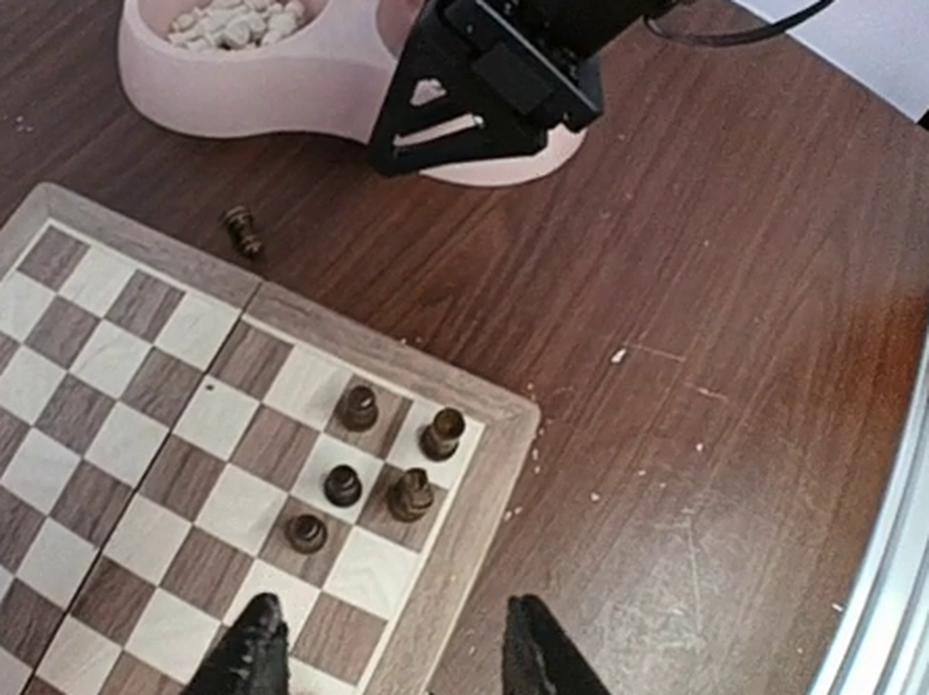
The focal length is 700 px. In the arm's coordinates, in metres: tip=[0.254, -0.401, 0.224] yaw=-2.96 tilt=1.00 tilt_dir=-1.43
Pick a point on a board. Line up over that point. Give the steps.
Board: pixel (72, 483)
Going straight down, the gripper lands at: (361, 652)
Offset right in the image ≈ -0.127 m
Offset up in the image ≈ 0.061 m
Image right, in the arm's axes = (cos(yaw), sin(yaw)) = (cos(-2.96), sin(-2.96)) = (-0.984, -0.181)
Image up, in the arm's axes = (-sin(yaw), cos(yaw)) = (0.181, -0.984)
Move = offset right × image right + offset up × image up = -0.127 × (-0.984, -0.181) + 0.061 × (0.181, -0.984) = (0.136, -0.037) m
Target = tip + move = (0.254, -0.401) + (0.136, -0.037) = (0.390, -0.438) m
Distance to move = √(0.136² + (-0.037)²) = 0.141 m
Lined up already (within 0.02 m)? 0.141 ≥ 0.02, so no
